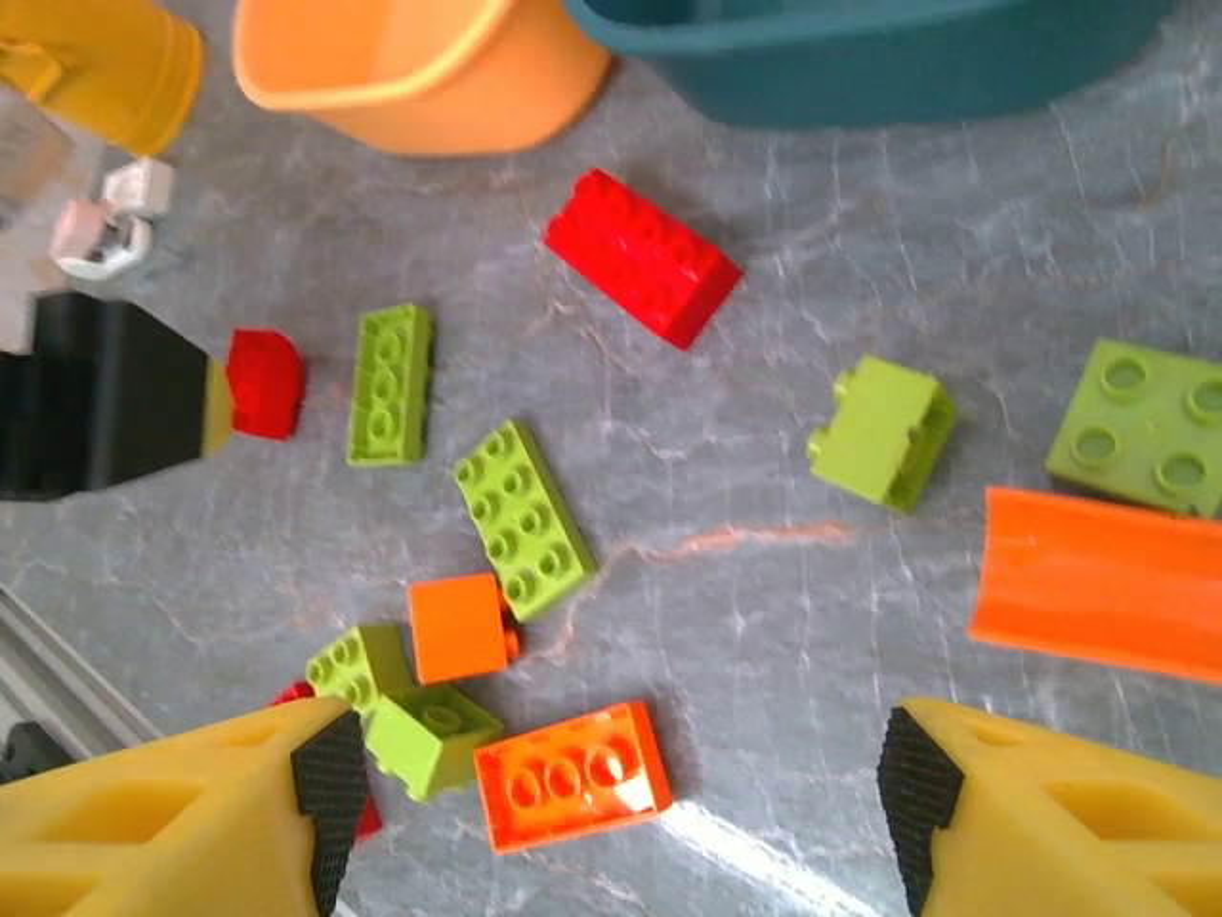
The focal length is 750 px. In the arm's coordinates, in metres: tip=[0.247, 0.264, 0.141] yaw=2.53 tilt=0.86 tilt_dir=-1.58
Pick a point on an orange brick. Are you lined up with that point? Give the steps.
Orange brick: at (575, 774)
Where the gripper would land if it went straight down: (882, 672)
Error right in the picture ≈ -0.089 m
Error up in the picture ≈ -0.032 m
Picture right, in the arm's axes = (cos(yaw), sin(yaw)) = (cos(2.53), sin(2.53)) = (-0.819, 0.574)
Picture up, in the arm's axes = (-sin(yaw), cos(yaw)) = (-0.574, -0.819)
Move = error right × picture right + error up × picture up = -0.089 × (-0.819, 0.574) + (-0.032) × (-0.574, -0.819) = (0.091, -0.025) m
Target = tip + move = (0.247, 0.264) + (0.091, -0.025) = (0.338, 0.239) m
Distance to move = √(0.091² + (-0.025)²) = 0.094 m
Lined up (within 0.02 m)? 0.094 ≥ 0.02, so no
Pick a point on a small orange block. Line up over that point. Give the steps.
Small orange block: at (461, 627)
Where the gripper would land if it went straight down: (882, 672)
Error right in the picture ≈ -0.129 m
Error up in the picture ≈ 0.012 m
Picture right, in the arm's axes = (cos(yaw), sin(yaw)) = (cos(2.53), sin(2.53)) = (-0.819, 0.574)
Picture up, in the arm's axes = (-sin(yaw), cos(yaw)) = (-0.574, -0.819)
Move = error right × picture right + error up × picture up = -0.129 × (-0.819, 0.574) + 0.012 × (-0.574, -0.819) = (0.099, -0.084) m
Target = tip + move = (0.247, 0.264) + (0.099, -0.084) = (0.346, 0.180) m
Distance to move = √(0.099² + (-0.084)²) = 0.130 m
Lined up to begin with (within 0.02 m)? 0.130 ≥ 0.02, so no
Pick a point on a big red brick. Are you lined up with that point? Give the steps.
Big red brick: at (644, 255)
Where the gripper would land if it went straight down: (882, 672)
Error right in the picture ≈ -0.058 m
Error up in the picture ≈ 0.126 m
Picture right, in the arm's axes = (cos(yaw), sin(yaw)) = (cos(2.53), sin(2.53)) = (-0.819, 0.574)
Picture up, in the arm's axes = (-sin(yaw), cos(yaw)) = (-0.574, -0.819)
Move = error right × picture right + error up × picture up = -0.058 × (-0.819, 0.574) + 0.126 × (-0.574, -0.819) = (-0.025, -0.136) m
Target = tip + move = (0.247, 0.264) + (-0.025, -0.136) = (0.222, 0.128) m
Distance to move = √((-0.025)² + (-0.136)²) = 0.138 m
Lined up (within 0.02 m)? 0.138 ≥ 0.02, so no
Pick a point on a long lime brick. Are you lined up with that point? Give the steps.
Long lime brick: at (520, 518)
Where the gripper would land if it went straight down: (882, 672)
Error right in the picture ≈ -0.112 m
Error up in the picture ≈ 0.048 m
Picture right, in the arm's axes = (cos(yaw), sin(yaw)) = (cos(2.53), sin(2.53)) = (-0.819, 0.574)
Picture up, in the arm's axes = (-sin(yaw), cos(yaw)) = (-0.574, -0.819)
Move = error right × picture right + error up × picture up = -0.112 × (-0.819, 0.574) + 0.048 × (-0.574, -0.819) = (0.064, -0.104) m
Target = tip + move = (0.247, 0.264) + (0.064, -0.104) = (0.311, 0.160) m
Distance to move = √(0.064² + (-0.104)²) = 0.122 m
Lined up (within 0.02 m)? 0.122 ≥ 0.02, so no
